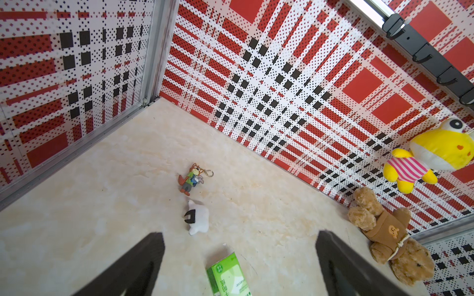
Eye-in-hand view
Gripper shoves the fox keychain sideways, camera view: which way does it go, left or right? -> left
Suppose the picture were reflected as in a mirror. Where would the gripper sit relative to the fox keychain, right or left? -> left
